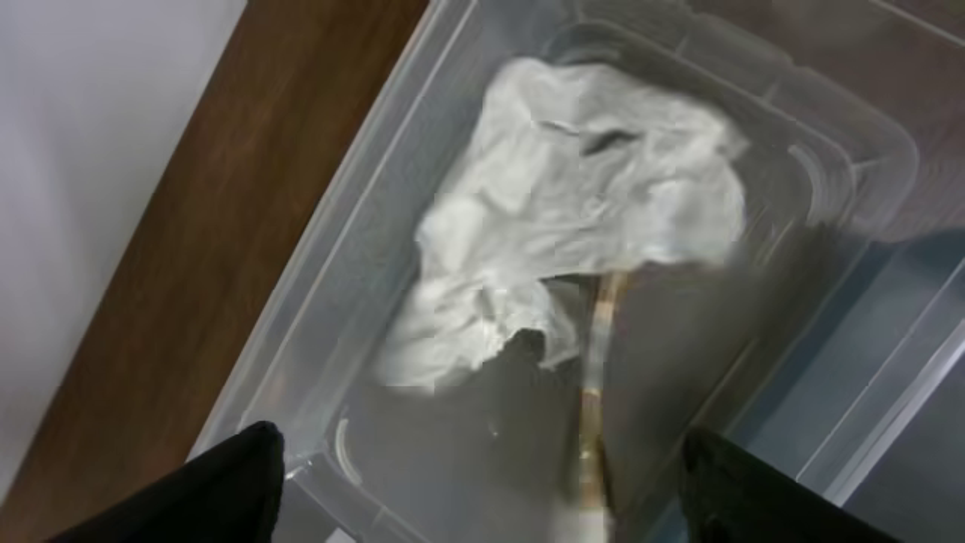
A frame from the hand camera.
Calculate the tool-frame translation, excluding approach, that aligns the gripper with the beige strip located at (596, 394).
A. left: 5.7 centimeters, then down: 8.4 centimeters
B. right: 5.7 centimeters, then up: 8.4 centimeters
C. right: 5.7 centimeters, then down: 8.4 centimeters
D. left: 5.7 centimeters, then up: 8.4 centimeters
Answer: C. right: 5.7 centimeters, then down: 8.4 centimeters
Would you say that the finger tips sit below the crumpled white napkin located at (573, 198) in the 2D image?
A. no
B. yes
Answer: B. yes
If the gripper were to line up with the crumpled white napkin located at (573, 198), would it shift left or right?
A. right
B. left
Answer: A. right
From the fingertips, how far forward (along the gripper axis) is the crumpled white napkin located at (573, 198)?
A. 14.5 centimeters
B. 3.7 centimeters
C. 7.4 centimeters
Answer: A. 14.5 centimeters
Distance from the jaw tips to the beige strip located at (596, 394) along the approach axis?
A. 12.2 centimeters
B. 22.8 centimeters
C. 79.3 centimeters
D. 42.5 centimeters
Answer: A. 12.2 centimeters
